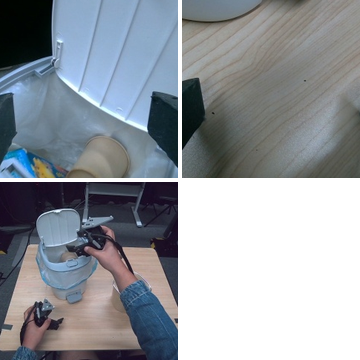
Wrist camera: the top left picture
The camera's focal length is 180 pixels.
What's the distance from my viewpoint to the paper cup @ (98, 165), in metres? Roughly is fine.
0.23 m
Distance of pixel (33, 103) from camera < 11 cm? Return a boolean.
False
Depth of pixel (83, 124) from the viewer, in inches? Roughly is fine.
11 in
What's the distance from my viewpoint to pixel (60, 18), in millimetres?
199 mm
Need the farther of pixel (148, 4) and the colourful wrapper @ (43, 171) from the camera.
The colourful wrapper @ (43, 171)
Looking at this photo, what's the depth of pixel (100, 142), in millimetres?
276 mm
